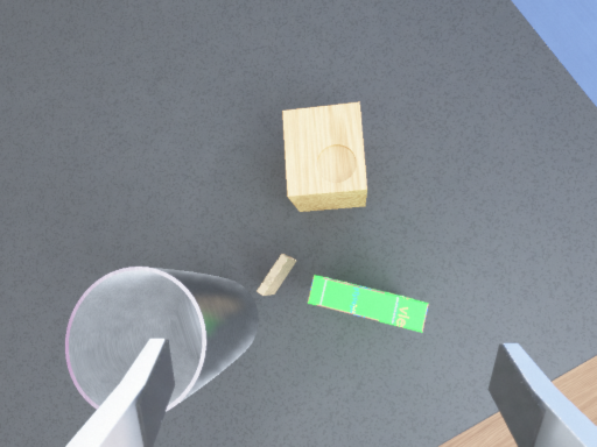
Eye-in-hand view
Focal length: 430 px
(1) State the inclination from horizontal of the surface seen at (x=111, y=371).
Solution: 89 degrees
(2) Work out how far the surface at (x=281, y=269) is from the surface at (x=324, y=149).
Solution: 10.4cm
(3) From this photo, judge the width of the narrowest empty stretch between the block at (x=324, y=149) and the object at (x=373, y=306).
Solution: 6.4cm
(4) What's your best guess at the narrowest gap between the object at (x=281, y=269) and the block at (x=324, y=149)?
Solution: 4.4cm
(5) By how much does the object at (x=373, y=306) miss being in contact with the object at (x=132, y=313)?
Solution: 5.8cm
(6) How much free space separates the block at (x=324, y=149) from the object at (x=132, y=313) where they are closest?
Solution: 8.5cm
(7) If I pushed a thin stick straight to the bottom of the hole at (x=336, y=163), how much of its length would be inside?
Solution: 0.4cm
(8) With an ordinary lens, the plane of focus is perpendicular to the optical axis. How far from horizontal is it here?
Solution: 11 degrees
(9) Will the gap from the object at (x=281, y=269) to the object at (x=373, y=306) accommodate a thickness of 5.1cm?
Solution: No
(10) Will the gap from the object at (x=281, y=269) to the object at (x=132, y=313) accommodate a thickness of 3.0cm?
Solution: No
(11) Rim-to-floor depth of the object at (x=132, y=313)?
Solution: 14.7cm
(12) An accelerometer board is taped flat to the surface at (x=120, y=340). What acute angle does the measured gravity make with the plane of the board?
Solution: 1 degree
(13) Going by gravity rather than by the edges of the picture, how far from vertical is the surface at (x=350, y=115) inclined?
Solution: 90 degrees
